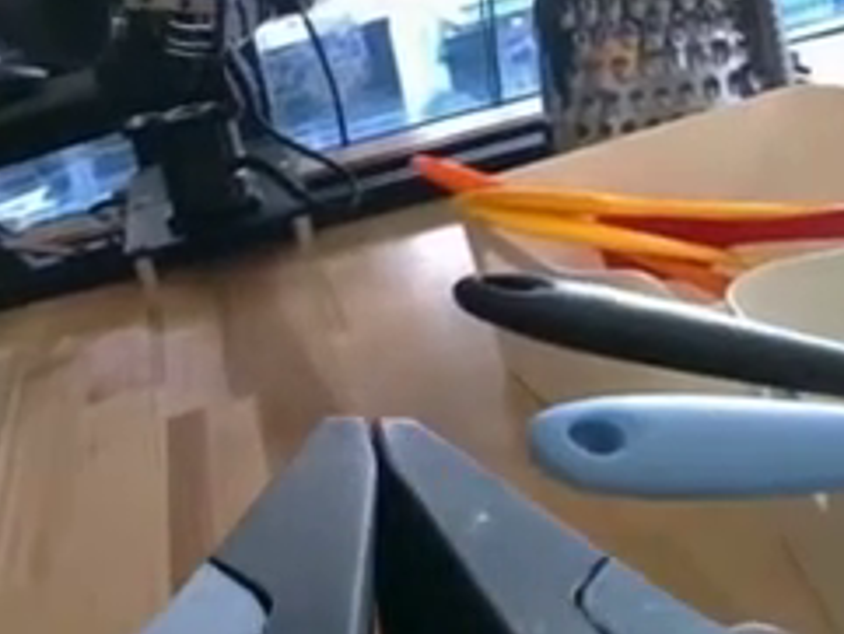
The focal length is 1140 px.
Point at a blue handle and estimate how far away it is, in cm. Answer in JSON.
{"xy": [653, 443], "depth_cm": 21.2}
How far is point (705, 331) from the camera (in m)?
0.279
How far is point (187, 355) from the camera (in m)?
0.624
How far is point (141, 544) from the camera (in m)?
0.456
